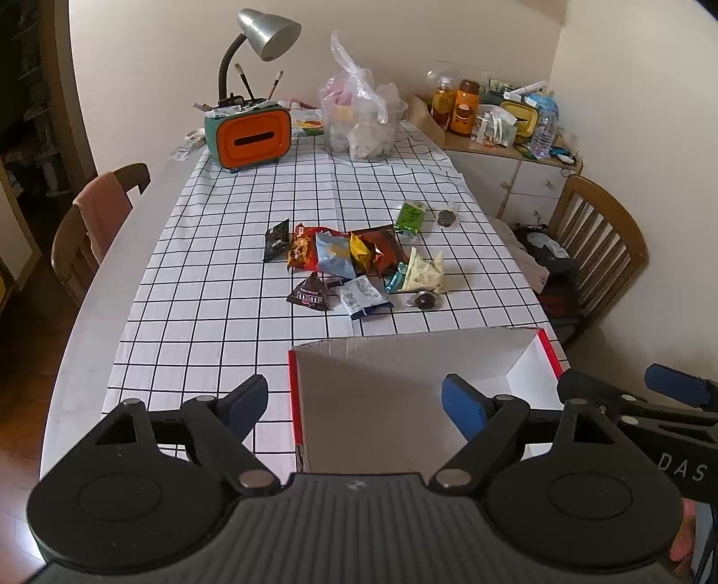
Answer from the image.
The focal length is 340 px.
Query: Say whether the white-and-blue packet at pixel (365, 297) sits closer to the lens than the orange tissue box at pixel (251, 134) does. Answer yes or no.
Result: yes
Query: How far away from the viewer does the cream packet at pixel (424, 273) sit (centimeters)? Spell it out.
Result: forty-nine centimetres
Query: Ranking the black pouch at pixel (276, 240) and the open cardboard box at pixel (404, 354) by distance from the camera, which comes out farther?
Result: the black pouch
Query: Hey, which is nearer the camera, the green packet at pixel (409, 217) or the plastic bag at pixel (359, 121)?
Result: the green packet
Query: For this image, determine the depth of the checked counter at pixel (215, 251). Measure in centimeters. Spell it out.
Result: fifty-four centimetres
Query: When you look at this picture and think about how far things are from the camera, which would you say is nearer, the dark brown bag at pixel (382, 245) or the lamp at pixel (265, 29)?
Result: the dark brown bag
